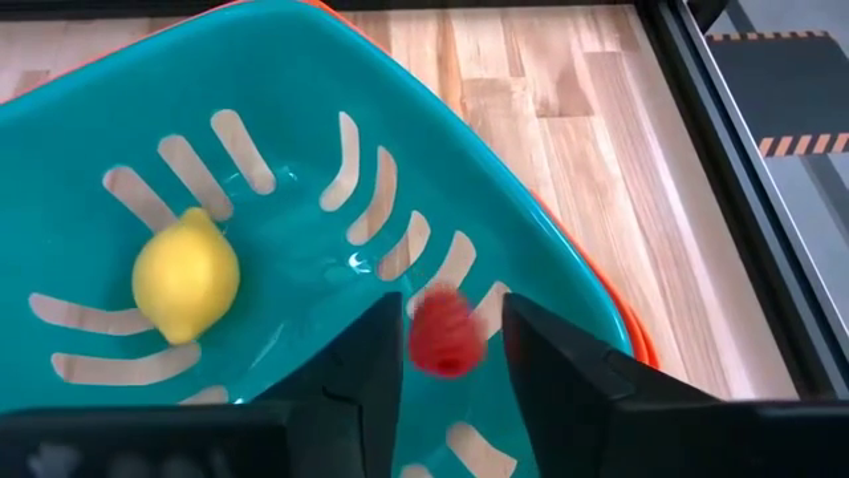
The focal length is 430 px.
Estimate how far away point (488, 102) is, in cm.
27.9
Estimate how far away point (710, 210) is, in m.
0.254
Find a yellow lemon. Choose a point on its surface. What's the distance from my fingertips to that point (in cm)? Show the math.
Where the fingertips would meet: pixel (466, 310), depth ≈ 10.9 cm
Yellow lemon: pixel (186, 276), depth ≈ 18.4 cm
Forward = object depth - fingertip depth = 18.4 - 10.9 = 7.5 cm
Right of the fingertips ≈ -11.3 cm
Down from the fingertips ≈ -0.2 cm
Straight-line distance = sqrt(forward^2 + right^2 + down^2) = sqrt(7.5^2 + (-11.3)^2 + (-0.2)^2) = 13.6 cm
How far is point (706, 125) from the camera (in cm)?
26.6
